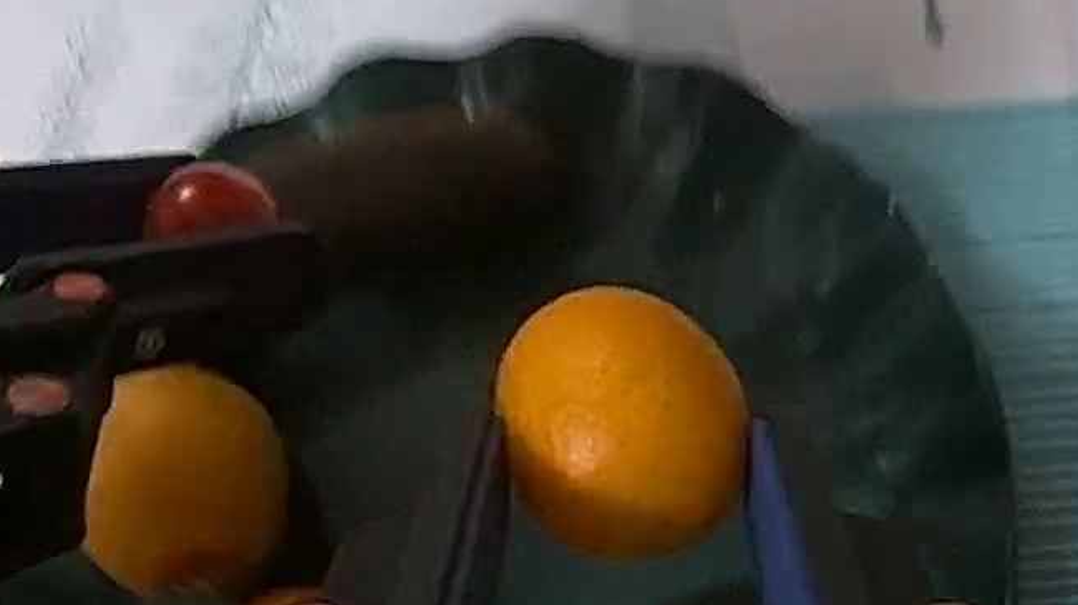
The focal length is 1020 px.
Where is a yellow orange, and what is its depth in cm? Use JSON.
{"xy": [624, 420], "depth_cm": 11.3}
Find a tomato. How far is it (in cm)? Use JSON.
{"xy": [209, 194], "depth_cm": 16.5}
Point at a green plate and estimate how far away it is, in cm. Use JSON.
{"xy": [707, 203], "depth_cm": 22.3}
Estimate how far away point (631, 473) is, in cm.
11.2
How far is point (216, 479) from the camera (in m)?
0.192
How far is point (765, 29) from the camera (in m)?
0.262
